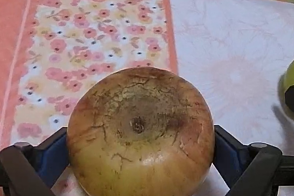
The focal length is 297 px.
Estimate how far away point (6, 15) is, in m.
0.202
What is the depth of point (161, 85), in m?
0.130
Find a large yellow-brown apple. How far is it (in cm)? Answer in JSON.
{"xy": [139, 139], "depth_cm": 11.5}
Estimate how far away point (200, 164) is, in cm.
11.5
